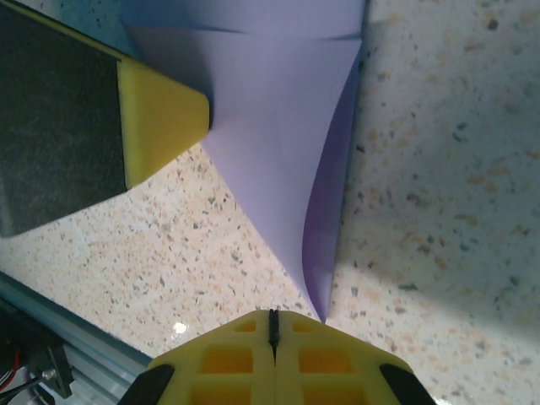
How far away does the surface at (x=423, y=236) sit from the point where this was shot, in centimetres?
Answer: The surface at (x=423, y=236) sits about 9.5 centimeters away.
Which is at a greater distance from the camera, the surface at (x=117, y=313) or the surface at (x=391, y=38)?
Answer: The surface at (x=117, y=313) is the farther one.
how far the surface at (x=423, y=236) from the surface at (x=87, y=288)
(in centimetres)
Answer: Somewhere around 22.3 centimeters.
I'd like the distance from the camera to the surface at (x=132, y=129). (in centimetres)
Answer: Somewhere near 9.0 centimeters.
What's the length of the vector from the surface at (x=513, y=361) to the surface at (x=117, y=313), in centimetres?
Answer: About 21.1 centimeters.
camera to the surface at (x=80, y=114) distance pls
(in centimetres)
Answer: Estimated at 8.2 centimeters.
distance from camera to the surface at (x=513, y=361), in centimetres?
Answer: Looks like 9.2 centimeters.
